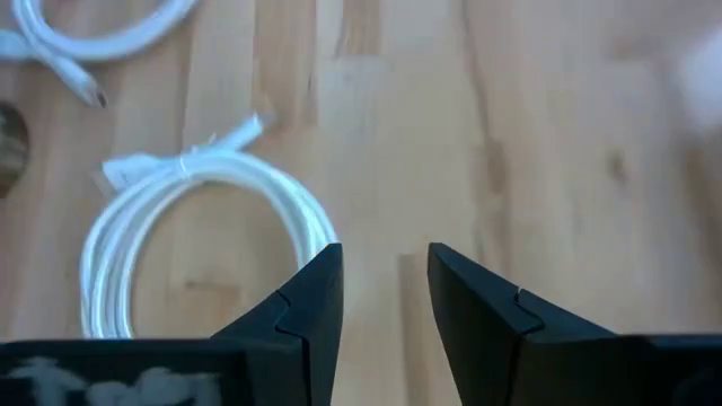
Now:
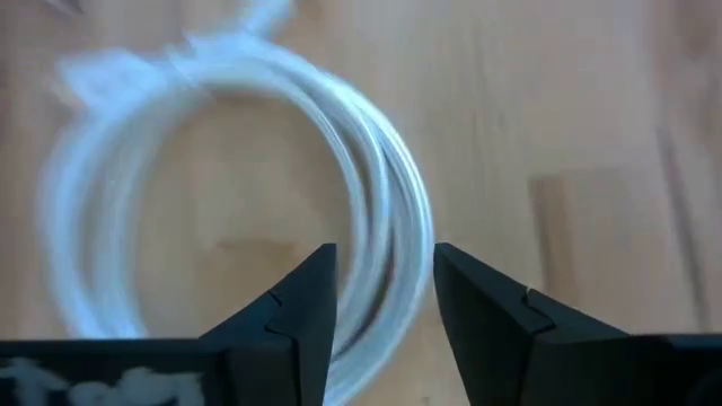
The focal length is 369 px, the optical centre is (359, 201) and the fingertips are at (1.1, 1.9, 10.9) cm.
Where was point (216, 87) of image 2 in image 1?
[204, 178]
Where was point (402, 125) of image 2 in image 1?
[325, 207]
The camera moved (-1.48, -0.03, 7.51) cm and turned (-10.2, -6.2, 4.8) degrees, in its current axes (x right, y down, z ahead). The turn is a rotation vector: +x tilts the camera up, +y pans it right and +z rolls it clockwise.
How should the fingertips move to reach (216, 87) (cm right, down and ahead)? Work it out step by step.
Same point in image 1: (204, 178)
Lens distortion: small
Corrected for the turn = (204, 178) rotated by (10.2, 6.2, -4.8) degrees = (242, 124)
Shift in y = 124 - 87 = 37 px
Pixels from centre = 124 - 201 = -77 px
Depth = (focal length * move down - pixels from centre * move ahead) / shift = (369 * (-0.03) - (-77) * 7.51) / 37 = (-11.07 - (-578.27)) / 37 = 567.2 / 37 = 15.3 cm
Right of the camera = (x - centre x) * depth / focal length = (216 - 359) * 15.3 / 369 = -5.9 cm
Down from the camera = (y - centre y) * depth / focal length = (87 - 201) * 15.3 / 369 = -4.7 cm
From the fingertips = (right, down, depth) - fingertips = (-5.9, -4.7, 15.3) - (1.1, 1.9, 10.9) = (-7.0, -6.6, 4.4) cm
Would closing now pinch that exact spot? no
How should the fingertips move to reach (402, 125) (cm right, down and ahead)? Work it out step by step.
Same point in image 1: (325, 207)
Lens distortion: small
Corrected for the turn = (325, 207) rotated by (10.2, 6.2, -4.8) degrees = (363, 142)
Shift in x = 363 - 402 = -39 px
Pixels from centre = 363 - 359 = 4 px
Depth = (focal length * move right - pixels from centre * move ahead) / shift = (369 * (-1.48) - 4 * 7.51) / (-39) = (-546.12 - 30.04) / (-39) = -576.16 / (-39) = 14.8 cm
Right of the camera = (x - centre x) * depth / focal length = (402 - 359) * 14.8 / 369 = 1.7 cm
Down from the camera = (y - centre y) * depth / focal length = (125 - 201) * 14.8 / 369 = -3.0 cm
From the fingertips = (right, down, depth) - fingertips = (1.7, -3.0, 14.8) - (1.1, 1.9, 10.9) = (0.6, -4.9, 3.9) cm
Would closing now pinch that exact spot? no
